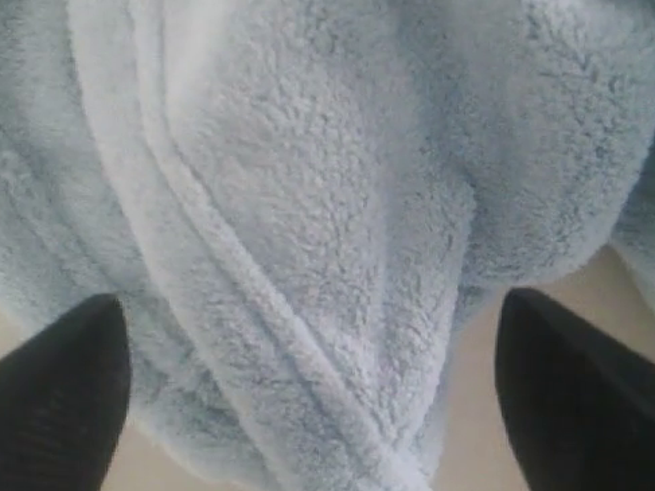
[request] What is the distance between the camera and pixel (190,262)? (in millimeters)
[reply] around 131 millimeters
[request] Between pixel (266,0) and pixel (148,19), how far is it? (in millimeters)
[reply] around 31 millimeters
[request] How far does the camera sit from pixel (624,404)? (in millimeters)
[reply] around 82 millimeters
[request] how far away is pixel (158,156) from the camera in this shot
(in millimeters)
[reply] around 129 millimeters
